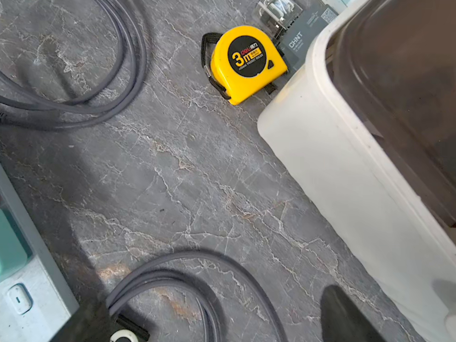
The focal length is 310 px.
Question: As seen from the camera, a string stretched from the power strip at x=21, y=298 to the gripper would run in which direction, right or left?
Answer: right

Question: Seen from the wrist camera, if the power strip at x=21, y=298 were carried over to a box held by the gripper, which way would the power strip at x=21, y=298 move, left or right?
Answer: right

